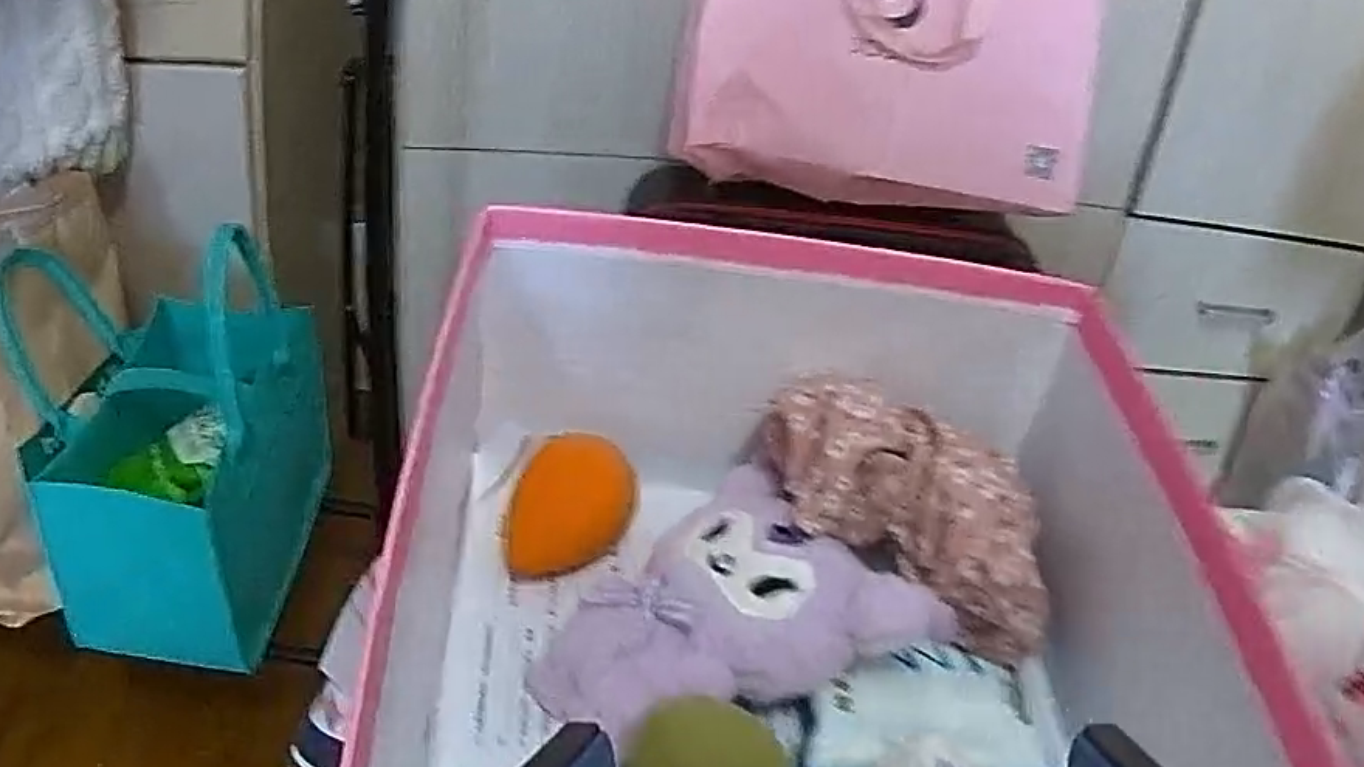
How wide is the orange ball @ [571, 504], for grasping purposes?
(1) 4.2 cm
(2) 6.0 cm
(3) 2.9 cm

(1)

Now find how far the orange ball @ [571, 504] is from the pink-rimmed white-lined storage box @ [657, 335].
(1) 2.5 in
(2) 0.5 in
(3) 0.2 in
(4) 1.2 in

(1)

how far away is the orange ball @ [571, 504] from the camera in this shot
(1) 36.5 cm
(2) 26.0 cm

(1)

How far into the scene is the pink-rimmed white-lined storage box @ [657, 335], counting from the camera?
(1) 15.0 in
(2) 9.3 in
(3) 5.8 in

(1)

